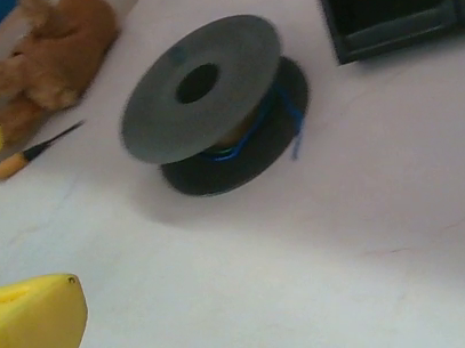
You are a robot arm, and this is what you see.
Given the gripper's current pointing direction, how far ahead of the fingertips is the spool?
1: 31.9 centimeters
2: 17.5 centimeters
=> 1
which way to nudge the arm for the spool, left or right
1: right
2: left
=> 2
